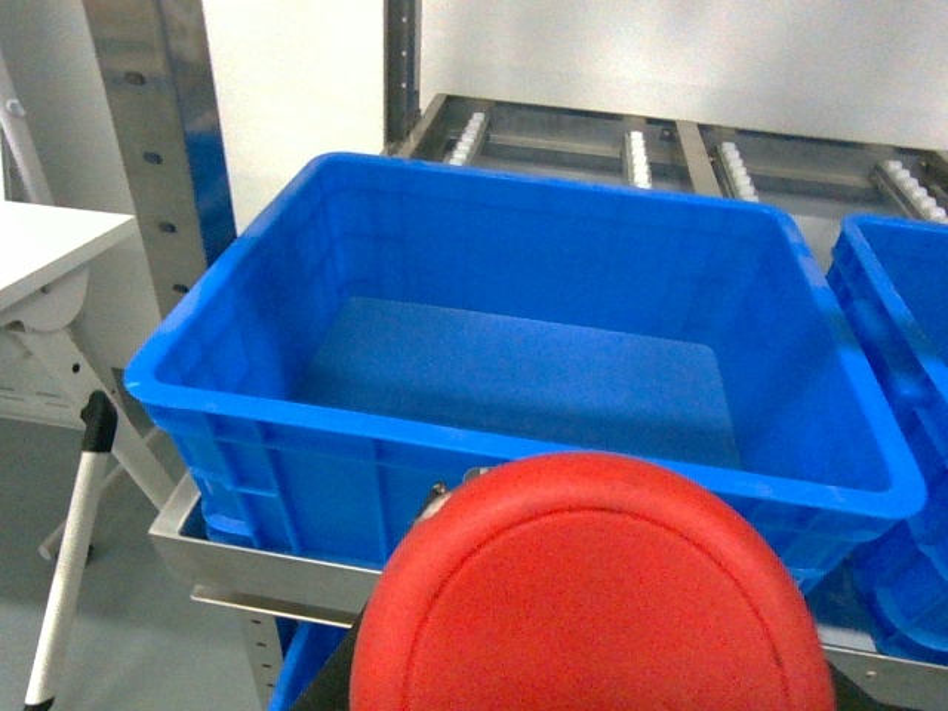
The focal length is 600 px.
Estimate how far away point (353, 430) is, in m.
0.305
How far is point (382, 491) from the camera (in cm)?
34.2
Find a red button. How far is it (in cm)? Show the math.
Position in the image: (593, 591)
Opposite edges: (379, 581), (793, 581)
Span in the image = 793 - 379 = 414 px
Real span ≈ 5.1 cm
Distance from the camera = focal length * real span / span in the image = 600 * 5.1 / 414 = 7.4 cm
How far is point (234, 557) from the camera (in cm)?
41.4
